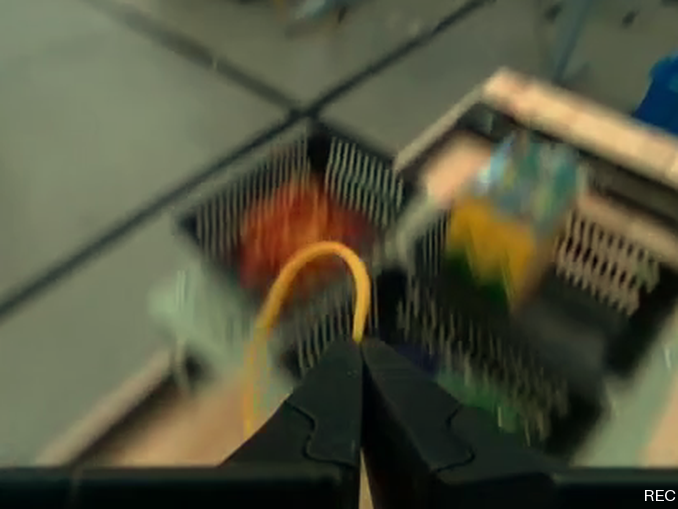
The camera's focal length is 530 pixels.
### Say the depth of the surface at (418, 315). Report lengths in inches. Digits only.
14.0

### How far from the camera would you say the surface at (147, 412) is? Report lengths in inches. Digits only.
18.7

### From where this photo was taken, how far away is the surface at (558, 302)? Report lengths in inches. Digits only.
15.6

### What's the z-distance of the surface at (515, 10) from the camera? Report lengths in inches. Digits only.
108.2

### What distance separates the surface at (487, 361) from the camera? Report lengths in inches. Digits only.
13.4

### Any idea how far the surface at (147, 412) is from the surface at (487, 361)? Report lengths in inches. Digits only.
12.3

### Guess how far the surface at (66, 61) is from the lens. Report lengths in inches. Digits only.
97.4

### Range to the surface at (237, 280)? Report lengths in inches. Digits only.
14.0

